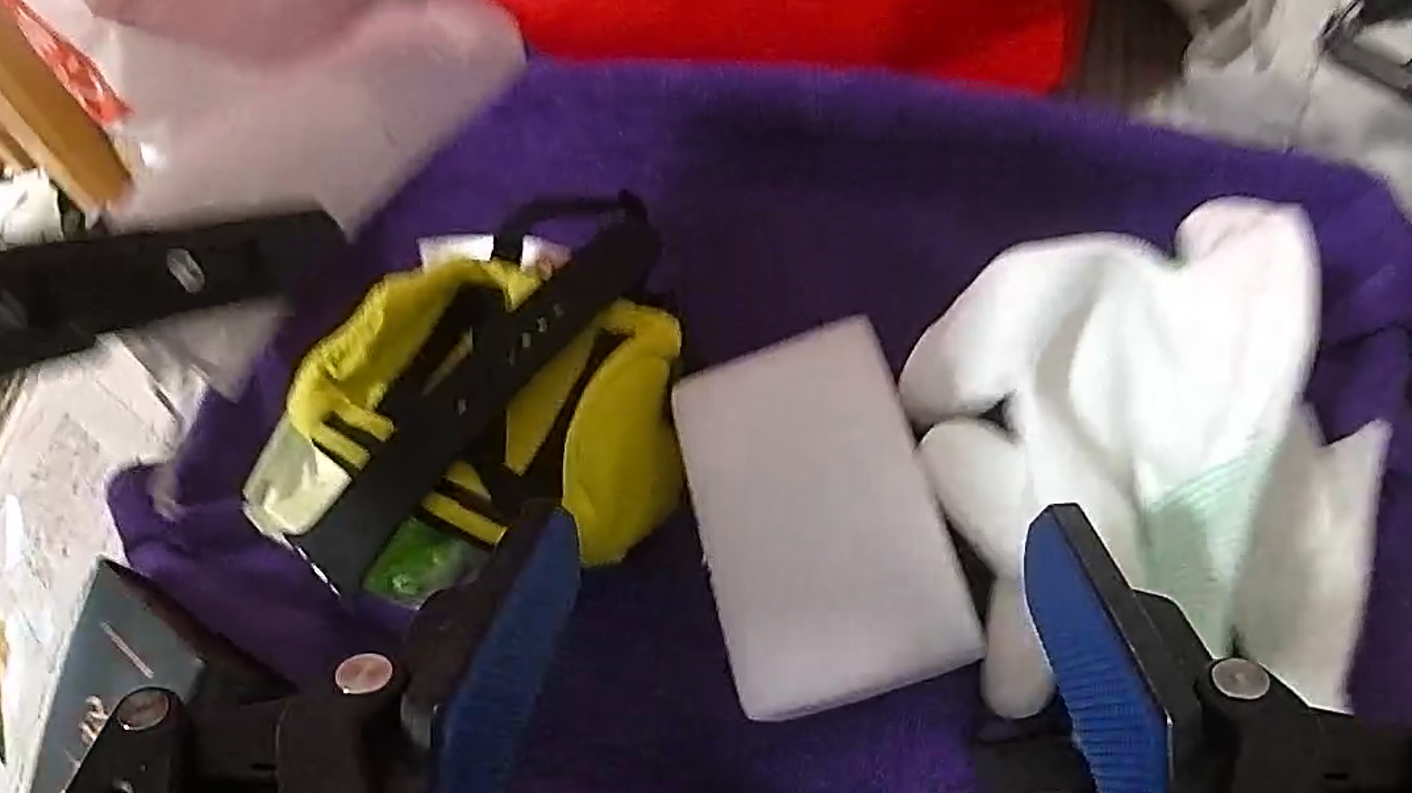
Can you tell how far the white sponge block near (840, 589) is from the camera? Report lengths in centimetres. 15.6 centimetres.
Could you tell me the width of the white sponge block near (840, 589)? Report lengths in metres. 0.049 metres.
